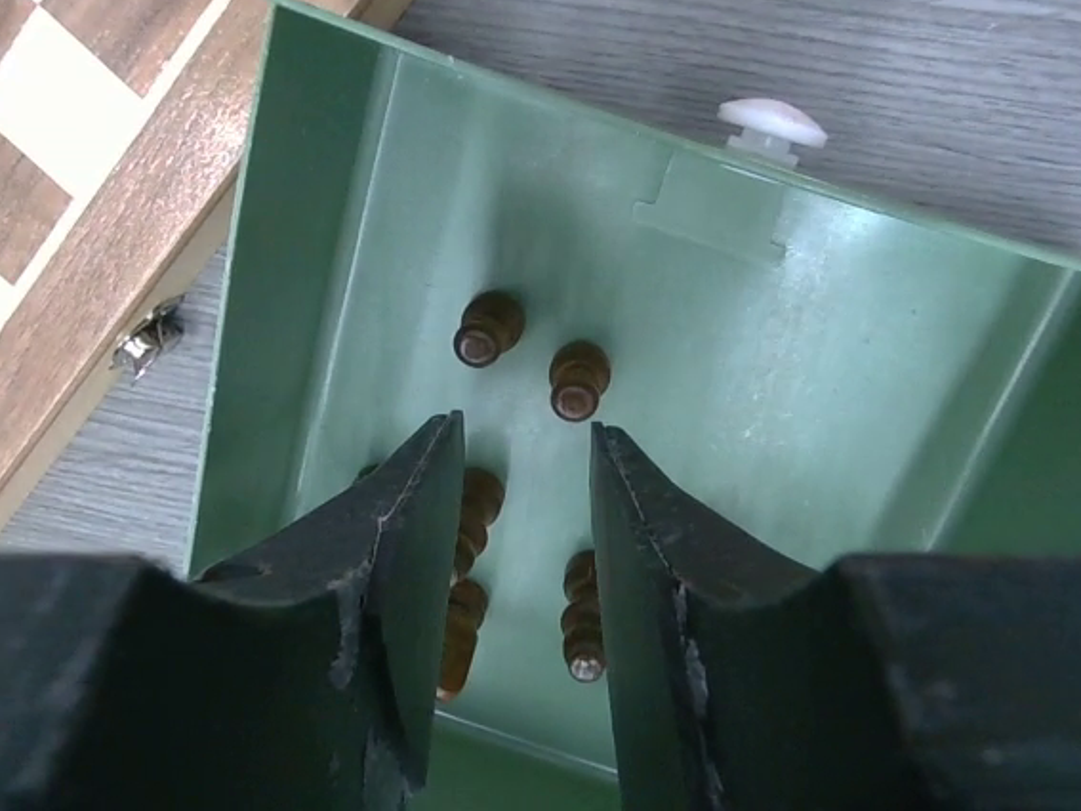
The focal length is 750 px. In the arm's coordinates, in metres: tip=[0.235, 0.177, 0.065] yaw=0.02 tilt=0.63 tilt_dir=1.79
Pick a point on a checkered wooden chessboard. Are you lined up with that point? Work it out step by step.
Checkered wooden chessboard: pixel (100, 8)
Where the gripper would land if lowered straight down: (544, 392)
Gap right in the picture ≈ -0.099 m
Gap up in the picture ≈ 0.086 m
Picture right, in the arm's axes = (cos(yaw), sin(yaw)) = (cos(0.02), sin(0.02)) = (1.000, 0.020)
Picture up, in the arm's axes = (-sin(yaw), cos(yaw)) = (-0.020, 1.000)
Move = gap right * picture right + gap up * picture up = -0.099 * (1.000, 0.020) + 0.086 * (-0.020, 1.000) = (-0.101, 0.084) m
Goal = tip + move = (0.235, 0.177) + (-0.101, 0.084) = (0.134, 0.261) m
Length of the move = sqrt((-0.101)^2 + 0.084^2) = 0.131 m
Lined up (within 0.02 m)? 0.131 >= 0.02, so no
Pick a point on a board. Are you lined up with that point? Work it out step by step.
Board: pixel (90, 119)
Where the gripper would land if lowered straight down: (544, 392)
Gap right in the picture ≈ -0.106 m
Gap up in the picture ≈ 0.063 m
Picture right, in the arm's axes = (cos(yaw), sin(yaw)) = (cos(0.02), sin(0.02)) = (1.000, 0.020)
Picture up, in the arm's axes = (-sin(yaw), cos(yaw)) = (-0.020, 1.000)
Move = gap right * picture right + gap up * picture up = -0.106 * (1.000, 0.020) + 0.063 * (-0.020, 1.000) = (-0.107, 0.061) m
Goal = tip + move = (0.235, 0.177) + (-0.107, 0.061) = (0.128, 0.238) m
Length of the move = sqrt((-0.107)^2 + 0.061^2) = 0.123 m
Lined up (within 0.02 m)? 0.123 >= 0.02, so no
